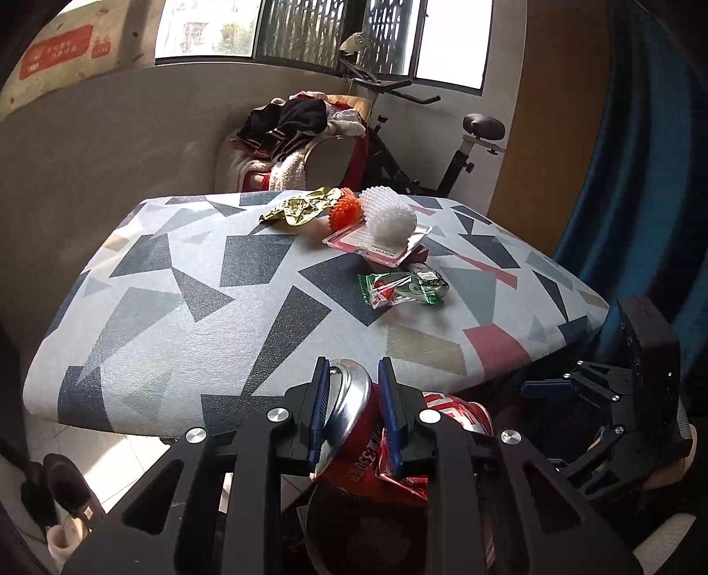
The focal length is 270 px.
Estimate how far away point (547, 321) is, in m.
0.330
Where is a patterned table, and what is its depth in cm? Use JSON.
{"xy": [176, 309], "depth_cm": 26.1}
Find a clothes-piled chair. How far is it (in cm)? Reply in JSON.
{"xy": [301, 128], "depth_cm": 86.0}
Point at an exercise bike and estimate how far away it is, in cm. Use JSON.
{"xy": [484, 128], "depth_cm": 90.9}
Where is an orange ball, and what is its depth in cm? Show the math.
Pixel: (348, 207)
Endpoints: (328, 214), (360, 201)
Size in pixels = √((360 − 328)² + (214 − 201)²) = 35 px
Real size ≈ 5.5 cm
Depth = focal length × real size ÷ size in pixels = 270 × 5.5 ÷ 35 = 42.4 cm
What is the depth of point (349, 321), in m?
0.288
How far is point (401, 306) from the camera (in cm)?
31.9
